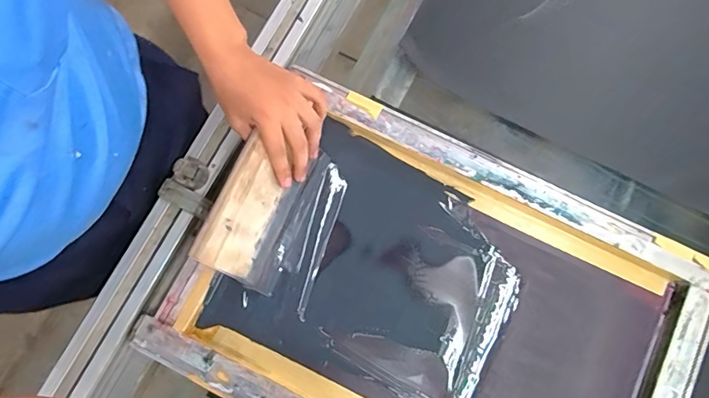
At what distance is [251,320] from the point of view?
569mm

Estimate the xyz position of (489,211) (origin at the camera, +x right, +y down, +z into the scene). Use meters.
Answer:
(0.172, 0.015, 0.593)

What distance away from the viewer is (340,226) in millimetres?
593

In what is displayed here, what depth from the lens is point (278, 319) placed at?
566 millimetres

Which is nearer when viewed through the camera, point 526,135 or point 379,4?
point 526,135

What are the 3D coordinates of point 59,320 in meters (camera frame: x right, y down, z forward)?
(-0.803, 0.332, 1.267)

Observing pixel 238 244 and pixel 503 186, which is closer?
pixel 238 244

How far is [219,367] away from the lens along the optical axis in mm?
530

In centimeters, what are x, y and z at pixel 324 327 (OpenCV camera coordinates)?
(-3.6, 15.5, 56.2)

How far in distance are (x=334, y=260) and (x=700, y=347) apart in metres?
0.431

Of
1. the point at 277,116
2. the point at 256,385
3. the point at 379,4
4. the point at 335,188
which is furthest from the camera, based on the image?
the point at 379,4

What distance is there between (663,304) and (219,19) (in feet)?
1.944

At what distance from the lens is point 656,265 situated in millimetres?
550

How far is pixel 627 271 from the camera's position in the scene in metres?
0.573

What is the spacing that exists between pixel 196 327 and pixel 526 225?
16.73 inches

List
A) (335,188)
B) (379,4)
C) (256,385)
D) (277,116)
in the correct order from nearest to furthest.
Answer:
(277,116), (256,385), (335,188), (379,4)

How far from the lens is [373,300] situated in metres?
0.571

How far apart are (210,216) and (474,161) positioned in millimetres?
324

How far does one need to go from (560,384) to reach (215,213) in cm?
43.7

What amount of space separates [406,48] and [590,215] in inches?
12.58

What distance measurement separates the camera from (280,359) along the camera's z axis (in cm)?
55.7

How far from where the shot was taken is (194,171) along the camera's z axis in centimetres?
56.0
